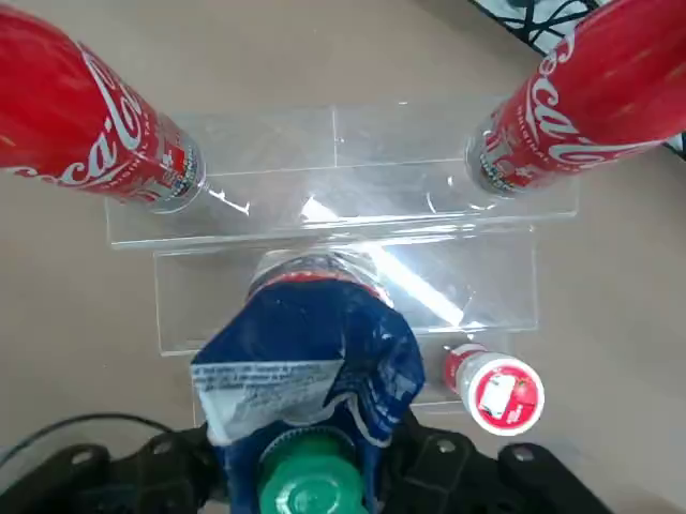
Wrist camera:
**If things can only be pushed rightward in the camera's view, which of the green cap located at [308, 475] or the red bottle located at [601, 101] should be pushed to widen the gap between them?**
the red bottle

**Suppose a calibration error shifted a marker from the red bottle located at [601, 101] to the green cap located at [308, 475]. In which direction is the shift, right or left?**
left

